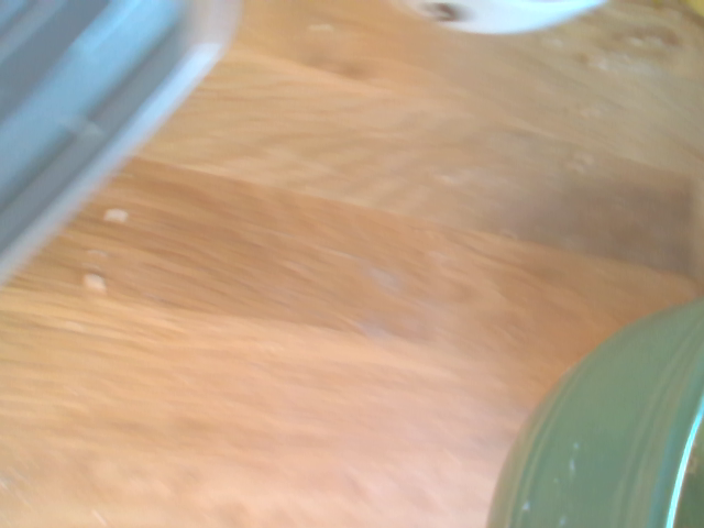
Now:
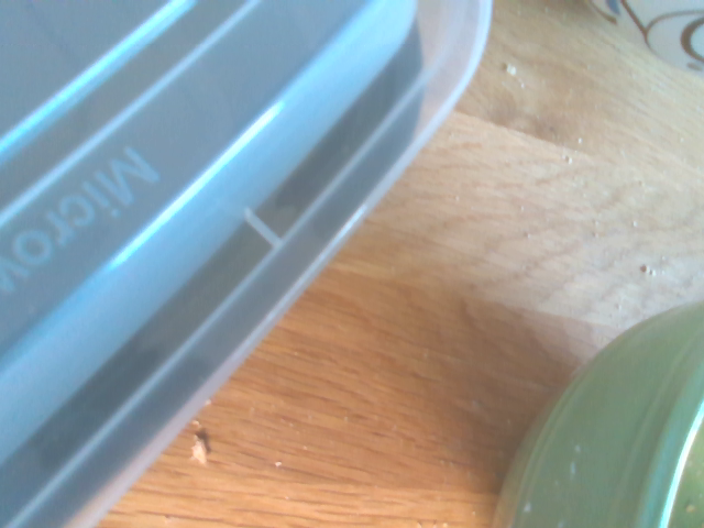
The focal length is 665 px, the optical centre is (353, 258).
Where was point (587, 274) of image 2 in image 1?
[388, 177]
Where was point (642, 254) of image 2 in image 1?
[436, 162]
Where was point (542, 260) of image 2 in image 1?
[350, 166]
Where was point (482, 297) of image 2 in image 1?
[300, 193]
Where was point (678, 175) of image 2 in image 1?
[469, 102]
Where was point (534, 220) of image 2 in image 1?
[343, 138]
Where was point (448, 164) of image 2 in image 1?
[271, 97]
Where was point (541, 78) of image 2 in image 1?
[350, 31]
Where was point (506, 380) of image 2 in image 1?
[319, 251]
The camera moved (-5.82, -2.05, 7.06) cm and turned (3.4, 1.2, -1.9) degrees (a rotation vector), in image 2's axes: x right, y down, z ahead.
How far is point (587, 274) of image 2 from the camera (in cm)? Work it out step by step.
Match in image 1: (388, 177)
Lens distortion: small
Corrected for the turn = (388, 177) rotated by (-3.4, -1.2, 1.9) degrees = (376, 218)
Shift in x = 376 - 587 = -211 px
Pixels from centre = 376 - 353 = 23 px
Depth = (focal length * move right - pixels from centre * move ahead) / shift = (665 * (-5.82) - 23 * 7.06) / (-211) = (-3870.3 - 162.38) / (-211) = -4032.68 / (-211) = 19.1 cm
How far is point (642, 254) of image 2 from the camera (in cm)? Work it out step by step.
Match in image 1: (436, 162)
Lens distortion: small
Corrected for the turn = (436, 162) rotated by (-3.4, -1.2, 1.9) degrees = (424, 205)
Shift in x = 424 - 642 = -218 px
Pixels from centre = 424 - 353 = 71 px
Depth = (focal length * move right - pixels from centre * move ahead) / shift = (665 * (-5.82) - 71 * 7.06) / (-218) = (-3870.3 - 501.26) / (-218) = -4371.56 / (-218) = 20.1 cm
